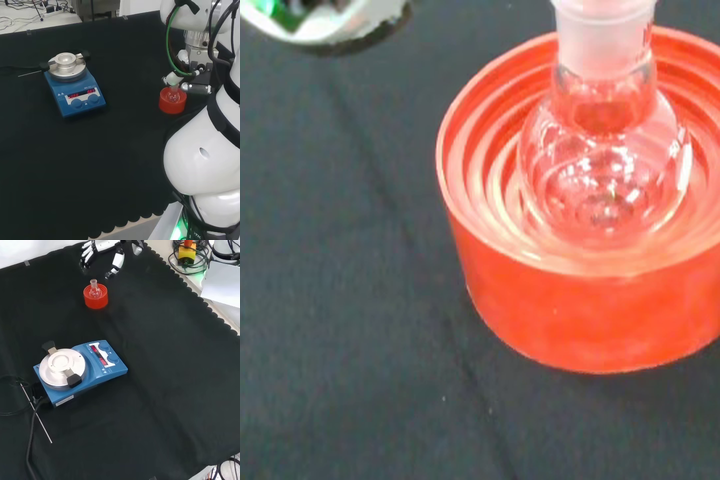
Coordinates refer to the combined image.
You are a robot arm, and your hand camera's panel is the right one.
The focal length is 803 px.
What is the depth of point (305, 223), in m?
0.29
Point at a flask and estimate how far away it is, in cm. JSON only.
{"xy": [604, 147], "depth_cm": 21.4}
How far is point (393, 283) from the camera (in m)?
0.27
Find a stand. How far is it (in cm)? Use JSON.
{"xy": [609, 289], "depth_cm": 20.1}
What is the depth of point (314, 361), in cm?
25.2
